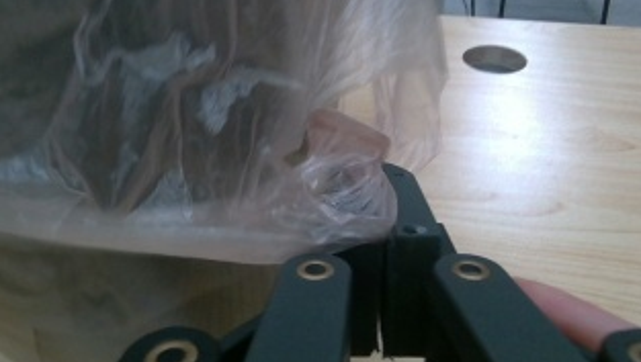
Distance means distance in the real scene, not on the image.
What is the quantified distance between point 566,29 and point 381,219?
0.394m

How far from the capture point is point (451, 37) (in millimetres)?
389

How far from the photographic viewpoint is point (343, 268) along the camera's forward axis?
0.240 feet

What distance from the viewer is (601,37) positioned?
1.225ft

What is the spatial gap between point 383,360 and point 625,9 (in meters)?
2.379

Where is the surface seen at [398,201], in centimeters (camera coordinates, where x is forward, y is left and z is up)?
(9.4, -1.6, -0.4)

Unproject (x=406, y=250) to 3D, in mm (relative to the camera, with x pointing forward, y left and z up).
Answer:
(79, -15, -12)

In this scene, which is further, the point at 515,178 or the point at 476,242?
the point at 515,178

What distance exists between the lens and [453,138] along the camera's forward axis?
0.283 metres

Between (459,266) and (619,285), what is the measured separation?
16.9cm

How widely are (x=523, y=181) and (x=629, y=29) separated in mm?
246

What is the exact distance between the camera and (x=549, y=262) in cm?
20.6

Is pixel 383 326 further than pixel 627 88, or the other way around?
pixel 627 88

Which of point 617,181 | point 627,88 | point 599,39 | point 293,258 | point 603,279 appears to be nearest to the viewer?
point 293,258

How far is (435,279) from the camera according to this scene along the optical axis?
0.070m

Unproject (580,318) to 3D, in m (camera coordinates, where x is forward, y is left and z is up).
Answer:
(0.067, -0.040, -0.021)

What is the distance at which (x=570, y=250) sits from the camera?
0.691 feet

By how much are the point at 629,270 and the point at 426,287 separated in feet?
0.568

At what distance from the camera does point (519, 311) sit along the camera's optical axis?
60 millimetres

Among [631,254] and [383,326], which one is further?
[631,254]

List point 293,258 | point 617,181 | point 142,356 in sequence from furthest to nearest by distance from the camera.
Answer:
point 617,181
point 293,258
point 142,356

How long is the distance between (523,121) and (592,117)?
4.7 centimetres

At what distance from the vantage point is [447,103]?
31.2 centimetres
